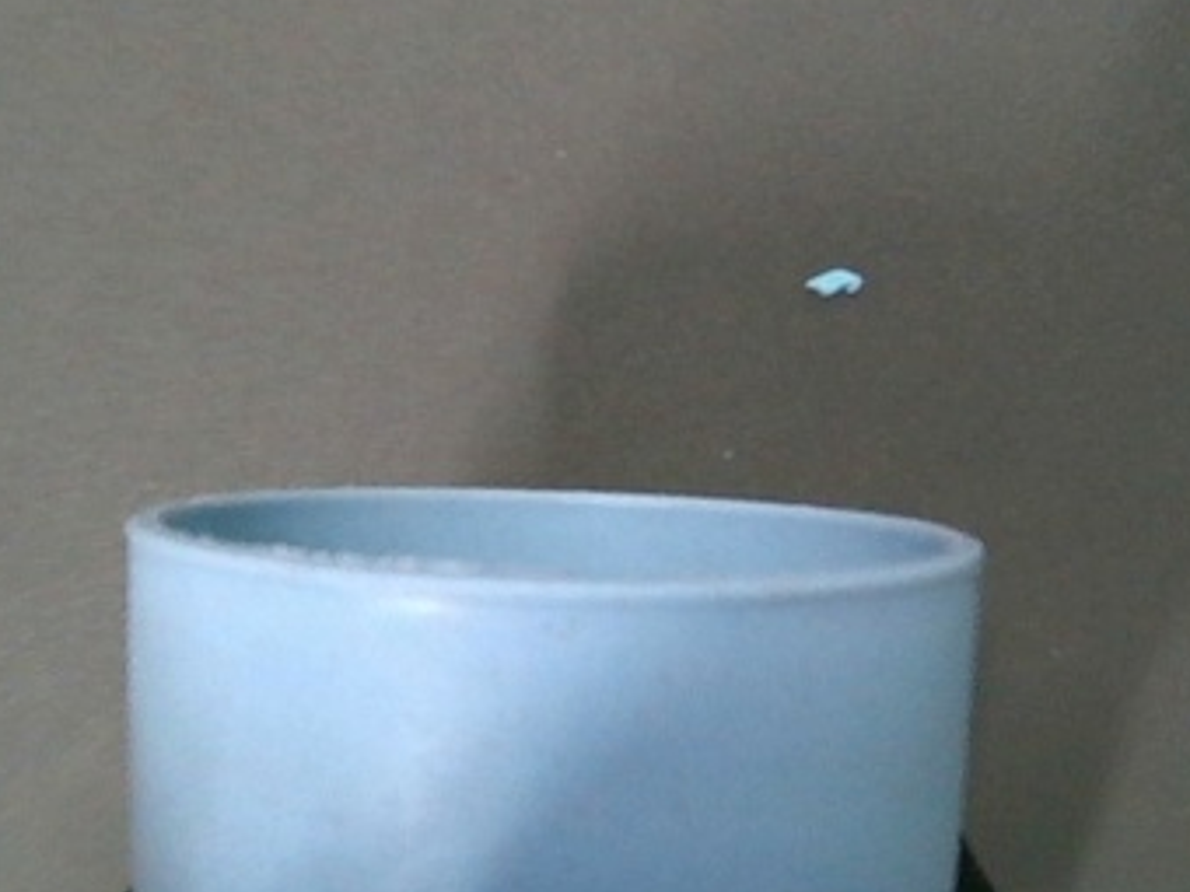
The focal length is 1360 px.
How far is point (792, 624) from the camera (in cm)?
9.2
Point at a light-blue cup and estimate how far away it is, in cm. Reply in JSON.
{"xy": [547, 806], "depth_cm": 8.9}
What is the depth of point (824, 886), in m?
0.10
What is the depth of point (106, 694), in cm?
20.7
